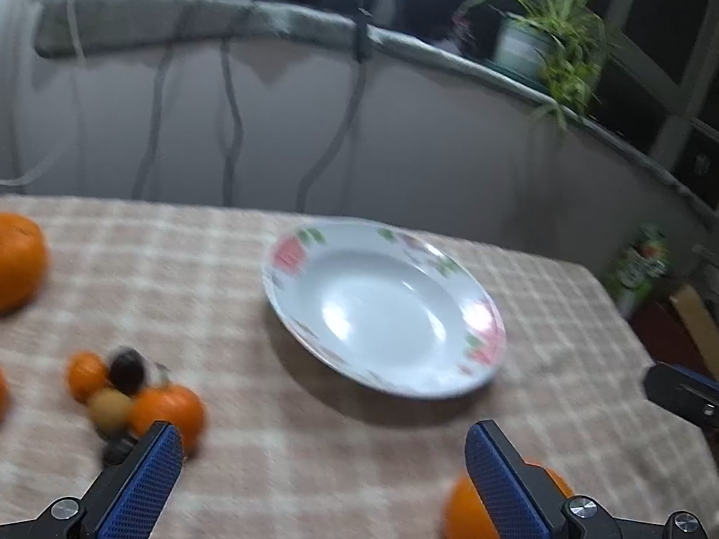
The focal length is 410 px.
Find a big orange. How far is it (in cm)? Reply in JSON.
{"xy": [472, 538], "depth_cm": 15.7}
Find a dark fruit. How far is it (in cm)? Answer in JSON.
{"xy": [126, 366], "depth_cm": 20.0}
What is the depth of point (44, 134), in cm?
41.6
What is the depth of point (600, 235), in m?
0.717
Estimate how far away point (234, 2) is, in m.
0.361
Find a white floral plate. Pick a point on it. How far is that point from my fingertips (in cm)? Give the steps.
Where the fingertips would meet: pixel (324, 420), depth ≈ 13.1 cm
White floral plate: pixel (370, 297), depth ≈ 31.3 cm
Forward = object depth − fingertip depth = 31.3 − 13.1 = 18.2 cm
Right of the fingertips ≈ 3.6 cm
Down from the fingertips ≈ -4.8 cm
Distance = √(forward² + right² + down²) = √(18.2² + 3.6² + (-4.8)²) = 19.2 cm
